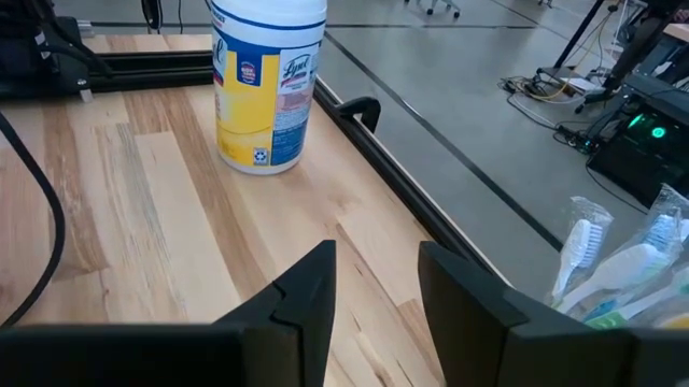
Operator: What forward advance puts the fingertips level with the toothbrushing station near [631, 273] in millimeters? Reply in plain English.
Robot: 64 millimeters along the approach axis.
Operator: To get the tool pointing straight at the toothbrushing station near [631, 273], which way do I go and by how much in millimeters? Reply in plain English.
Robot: Slide 143 millimeters to the right and 49 millimeters down.
